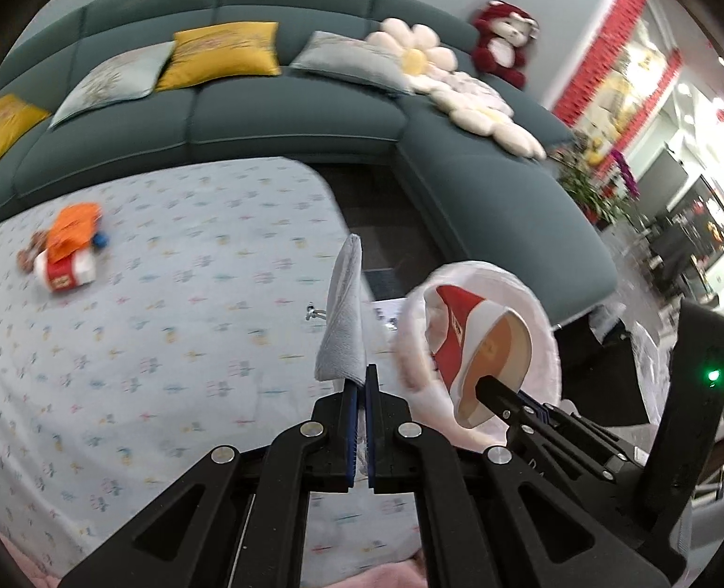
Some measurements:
The estimated depth of pixel x=593, y=383 from the camera is 73 centimeters.
Of the two, pixel x=463, y=59 and pixel x=556, y=373, the one nearest the camera is pixel x=556, y=373.
Pixel x=404, y=263 has a depth from the camera of 101 centimeters.
